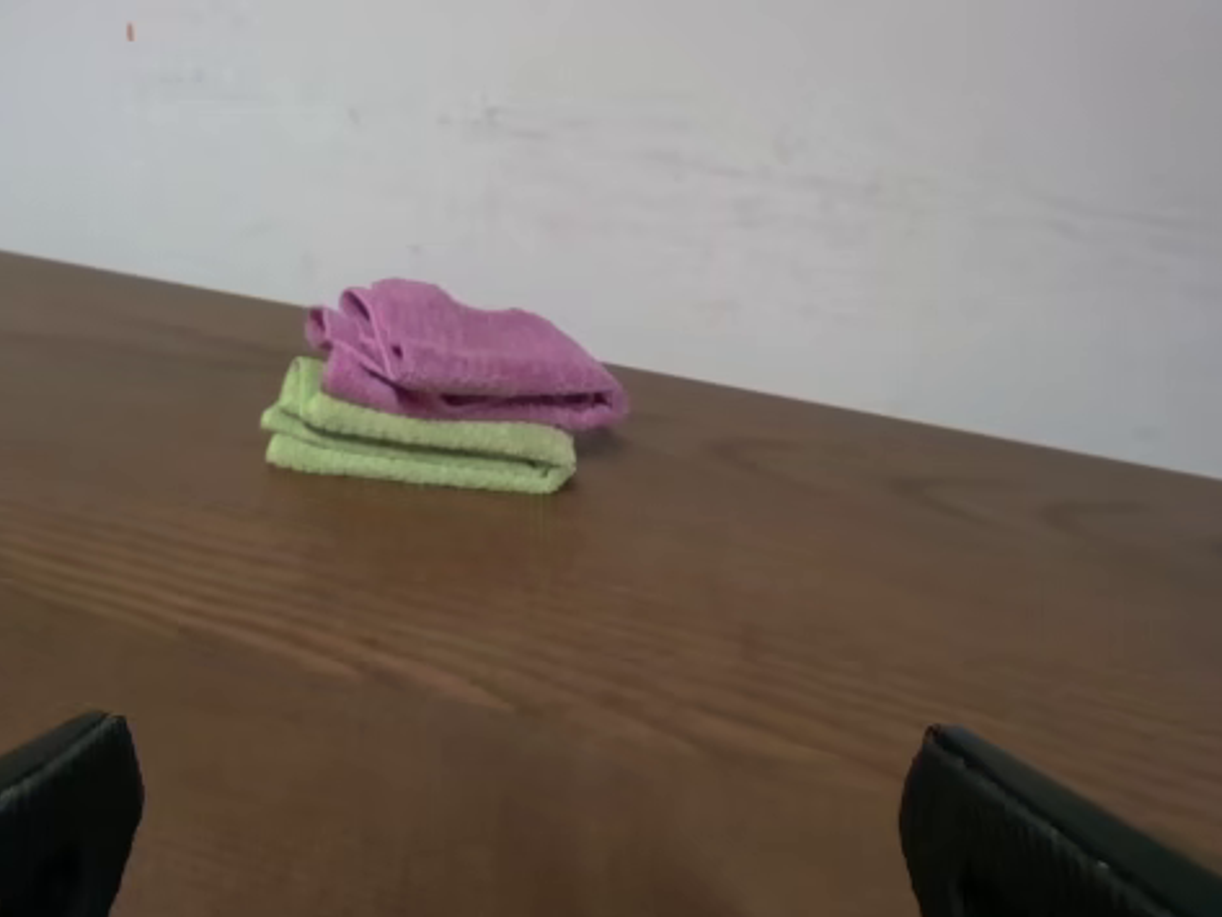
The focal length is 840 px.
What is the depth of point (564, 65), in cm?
56.9
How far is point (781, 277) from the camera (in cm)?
60.4
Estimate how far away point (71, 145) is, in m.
0.656
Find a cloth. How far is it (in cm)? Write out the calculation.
Position in the image: (350, 440)
Edges: (273, 406), (556, 487)
Apparent size = sqrt((556 - 273)**2 + (487 - 406)**2) = 294 px
Real size ~ 15.5 cm
Distance from the camera = focal length * real size / apparent size = 840 * 15.5 / 294 = 44.3 cm
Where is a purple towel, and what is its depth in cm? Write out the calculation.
Position in the image: (437, 360)
Edges: (309, 327), (620, 390)
Apparent size = sqrt((620 - 309)**2 + (390 - 327)**2) = 317 px
Real size ~ 17.1 cm
Distance from the camera = focal length * real size / apparent size = 840 * 17.1 / 317 = 45.3 cm
